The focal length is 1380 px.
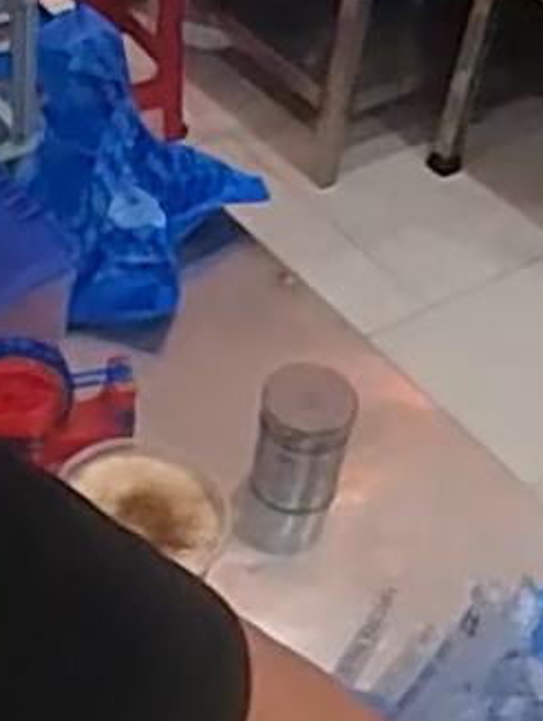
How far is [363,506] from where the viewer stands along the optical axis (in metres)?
1.056

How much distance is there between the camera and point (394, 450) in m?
1.095

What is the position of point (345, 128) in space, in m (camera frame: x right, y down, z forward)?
(0.138, -0.435, 2.604)

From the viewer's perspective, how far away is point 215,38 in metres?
2.781

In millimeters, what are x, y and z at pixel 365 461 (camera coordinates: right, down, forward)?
(71, 78, 1086)

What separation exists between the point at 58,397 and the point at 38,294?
0.345ft

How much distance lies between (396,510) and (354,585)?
0.066 metres

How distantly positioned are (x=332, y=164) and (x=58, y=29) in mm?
1369

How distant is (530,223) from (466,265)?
17.0 cm

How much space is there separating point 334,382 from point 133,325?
232mm

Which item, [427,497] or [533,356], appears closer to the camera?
[427,497]

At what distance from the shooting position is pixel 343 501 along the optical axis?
1.068m

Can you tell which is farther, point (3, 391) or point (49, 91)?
point (49, 91)

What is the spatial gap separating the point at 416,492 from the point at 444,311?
1329 millimetres

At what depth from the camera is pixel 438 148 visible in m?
2.549

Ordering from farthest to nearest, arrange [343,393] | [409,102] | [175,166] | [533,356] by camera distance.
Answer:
[409,102], [533,356], [175,166], [343,393]

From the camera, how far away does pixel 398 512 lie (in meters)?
1.054

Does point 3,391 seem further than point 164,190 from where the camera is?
No

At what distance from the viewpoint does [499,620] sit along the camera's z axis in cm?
67.0

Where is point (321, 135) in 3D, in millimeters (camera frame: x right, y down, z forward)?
(94, -428, 2635)

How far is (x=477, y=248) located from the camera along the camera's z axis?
244.3 cm

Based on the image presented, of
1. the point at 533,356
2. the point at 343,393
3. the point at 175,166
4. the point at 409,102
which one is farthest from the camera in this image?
the point at 409,102

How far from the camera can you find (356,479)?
107.4 centimetres
